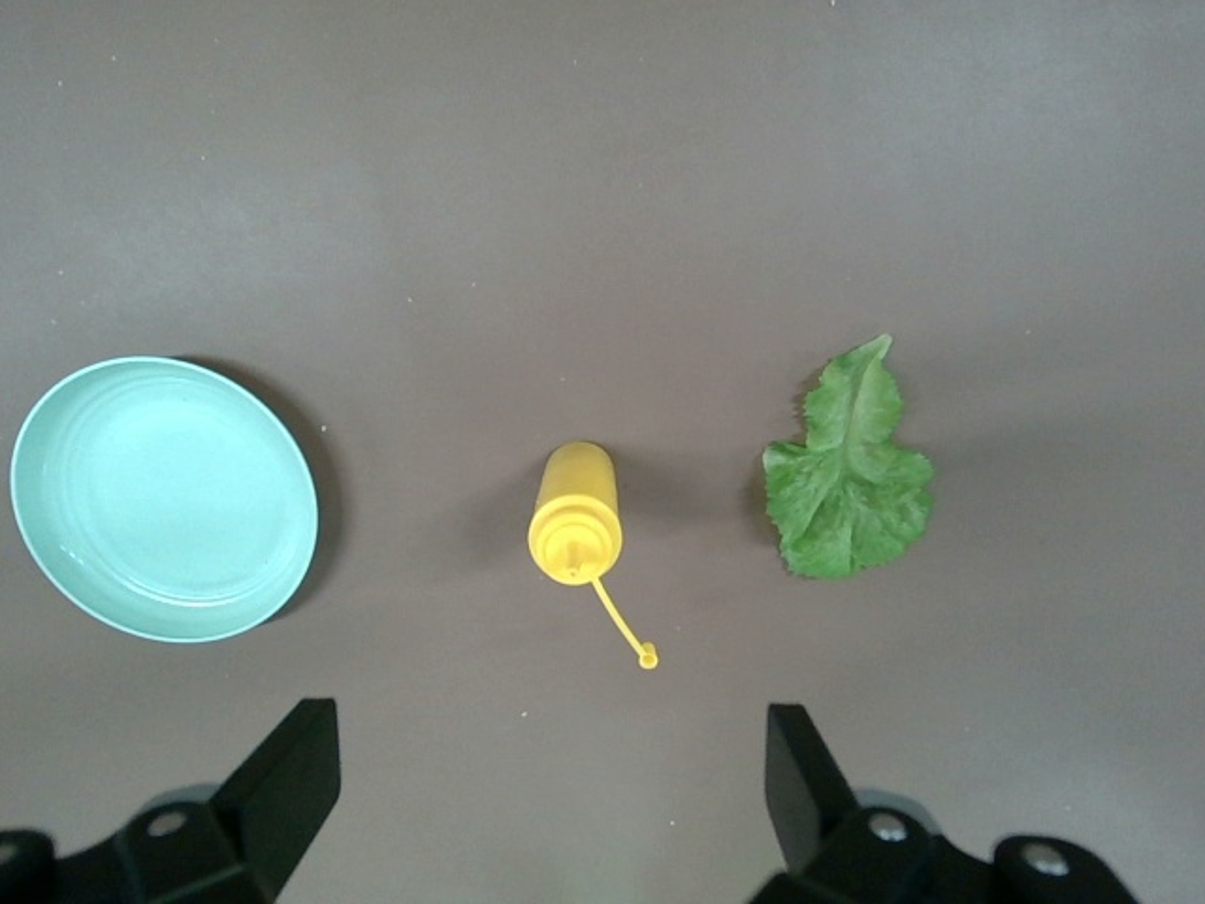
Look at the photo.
(1) If the leaf were pushed sideways until it fit snugly against the yellow squeeze bottle at 575,535, which way would it travel in the photo, right or left?
Solution: left
(2) Would pushing the leaf to the left, as seen from the camera, move it toward the yellow squeeze bottle at 575,535?
Solution: yes
